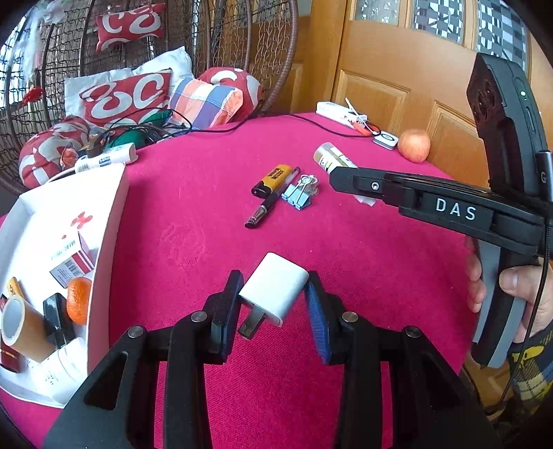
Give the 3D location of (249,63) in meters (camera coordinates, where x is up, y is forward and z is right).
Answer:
(0.570, 0.600, -0.092)

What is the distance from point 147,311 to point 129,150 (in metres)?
0.294

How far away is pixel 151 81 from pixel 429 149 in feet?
3.064

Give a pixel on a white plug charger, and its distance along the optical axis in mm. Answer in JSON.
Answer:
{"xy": [274, 289], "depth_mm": 97}

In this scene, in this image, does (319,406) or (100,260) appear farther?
(100,260)

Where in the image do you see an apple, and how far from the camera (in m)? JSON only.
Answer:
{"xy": [413, 144], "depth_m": 0.396}

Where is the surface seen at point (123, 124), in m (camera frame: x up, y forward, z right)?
(0.351, 0.545, -0.530)

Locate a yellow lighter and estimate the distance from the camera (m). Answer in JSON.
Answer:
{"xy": [272, 179], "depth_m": 0.282}

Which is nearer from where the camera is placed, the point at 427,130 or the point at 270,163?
the point at 270,163

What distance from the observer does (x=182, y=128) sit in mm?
493

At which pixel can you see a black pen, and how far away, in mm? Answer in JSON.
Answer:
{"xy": [268, 203], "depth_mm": 254}

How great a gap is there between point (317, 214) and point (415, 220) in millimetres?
162

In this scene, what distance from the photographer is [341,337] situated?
71mm

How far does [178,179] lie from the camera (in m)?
0.288

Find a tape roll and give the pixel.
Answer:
[24,326]

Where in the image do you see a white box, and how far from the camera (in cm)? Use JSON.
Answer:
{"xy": [107, 241], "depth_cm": 16.0}

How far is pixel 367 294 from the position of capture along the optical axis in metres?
0.185

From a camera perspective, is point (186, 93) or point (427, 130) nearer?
point (427, 130)

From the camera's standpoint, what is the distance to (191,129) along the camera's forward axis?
0.463m

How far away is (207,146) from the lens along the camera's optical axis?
1.222 ft

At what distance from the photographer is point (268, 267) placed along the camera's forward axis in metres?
0.105

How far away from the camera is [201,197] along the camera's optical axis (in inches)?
10.32

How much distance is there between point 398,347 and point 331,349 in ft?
0.088
